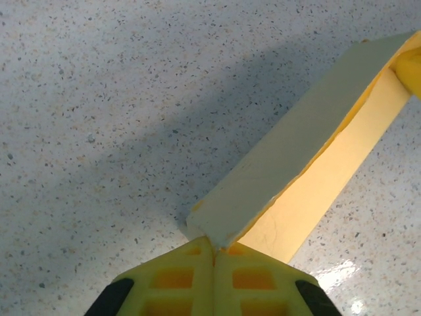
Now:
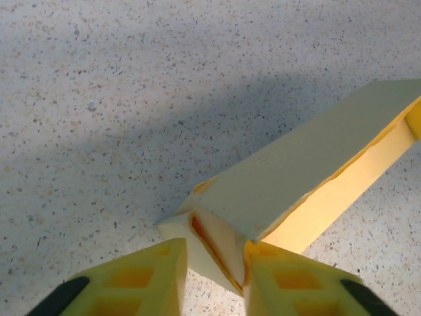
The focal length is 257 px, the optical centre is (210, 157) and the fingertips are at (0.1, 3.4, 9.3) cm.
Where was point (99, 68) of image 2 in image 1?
[89, 100]
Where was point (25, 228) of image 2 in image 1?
[62, 259]
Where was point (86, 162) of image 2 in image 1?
[98, 190]
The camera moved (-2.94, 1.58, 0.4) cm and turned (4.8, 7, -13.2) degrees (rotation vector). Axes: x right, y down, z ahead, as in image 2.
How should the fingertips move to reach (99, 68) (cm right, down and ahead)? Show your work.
Same point in image 1: (89, 100)
Lens distortion: small
Corrected for the turn = (89, 100) rotated by (-4.8, -7, 13.2) degrees = (66, 88)
Shift in x = 66 − 99 = -33 px
Pixels from centre = 66 − 210 = -144 px
Depth = (focal length × move right − pixels from centre × move ahead) ÷ shift = (257 × (-2.94) − (-144) × 0.4) ÷ (-33) = (-755.58 − (-57.6)) ÷ (-33) = -697.98 ÷ (-33) = 21.2 cm
Right of the camera = (x − centre x) × depth ÷ focal length = (99 − 210) × 21.2 ÷ 257 = -9.2 cm
Down from the camera = (y − centre y) × depth ÷ focal length = (68 − 157) × 21.2 ÷ 257 = -7.3 cm
From the fingertips = (right, down, depth) − fingertips = (-9.2, -7.3, 21.2) − (0.1, 3.4, 9.3) = (-9.3, -10.7, 11.9) cm
Between the fingers? no
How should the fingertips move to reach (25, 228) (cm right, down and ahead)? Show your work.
Same point in image 1: (62, 259)
Lens distortion: small
Corrected for the turn = (62, 259) rotated by (-4.8, -7, 13.2) degrees = (-15, 250)
Shift in x = -15 − 25 = -40 px
Pixels from centre = -15 − 210 = -225 px
Depth = (focal length × move right − pixels from centre × move ahead) ÷ shift = (257 × (-2.94) − (-225) × 0.4) ÷ (-40) = (-755.58 − (-90)) ÷ (-40) = -665.58 ÷ (-40) = 16.6 cm
Right of the camera ≈ -12.1 cm
Down from the camera ≈ 4.6 cm
From the fingertips = (right, down, depth) − fingertips = (-12.1, 4.6, 16.6) − (0.1, 3.4, 9.3) = (-12.2, 1.2, 7.3) cm
Between the fingers? no
